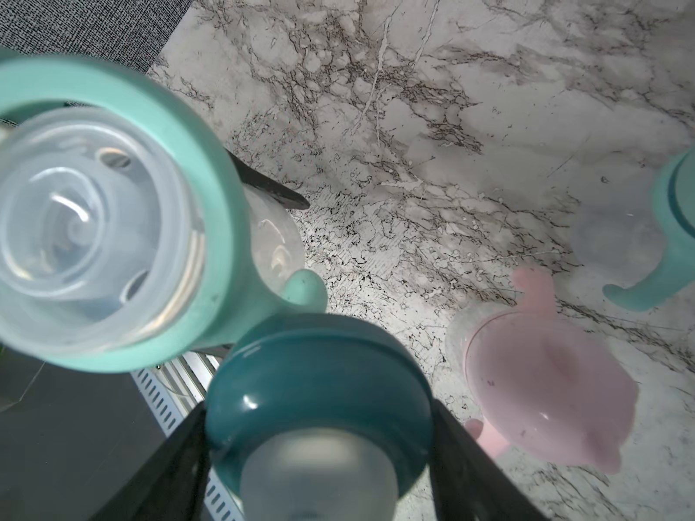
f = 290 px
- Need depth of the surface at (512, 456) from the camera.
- 0.298 m
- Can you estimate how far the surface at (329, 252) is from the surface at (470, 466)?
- 0.308 m
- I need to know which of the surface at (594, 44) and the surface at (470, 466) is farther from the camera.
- the surface at (594, 44)
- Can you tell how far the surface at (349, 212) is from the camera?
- 0.367 m
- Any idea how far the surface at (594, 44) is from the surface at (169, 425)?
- 0.663 m
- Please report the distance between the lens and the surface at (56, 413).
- 0.441 m
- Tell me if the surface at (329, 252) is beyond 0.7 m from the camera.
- no
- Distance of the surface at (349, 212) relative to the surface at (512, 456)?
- 0.284 m
